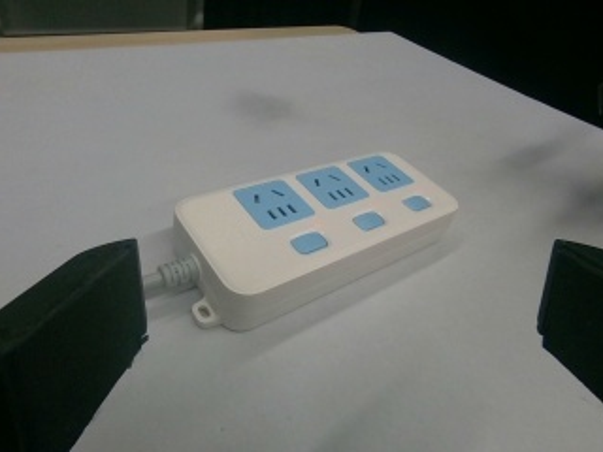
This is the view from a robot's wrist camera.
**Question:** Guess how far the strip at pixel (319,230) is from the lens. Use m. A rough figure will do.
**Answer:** ~0.21 meters

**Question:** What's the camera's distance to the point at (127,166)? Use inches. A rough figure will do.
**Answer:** ~10 inches

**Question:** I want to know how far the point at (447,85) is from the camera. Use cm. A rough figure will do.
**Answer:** ~52 centimeters

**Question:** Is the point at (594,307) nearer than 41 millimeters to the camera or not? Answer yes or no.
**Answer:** no

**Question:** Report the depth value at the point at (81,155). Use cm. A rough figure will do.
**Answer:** ~26 centimeters

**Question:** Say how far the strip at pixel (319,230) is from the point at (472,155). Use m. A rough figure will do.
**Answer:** ~0.23 meters

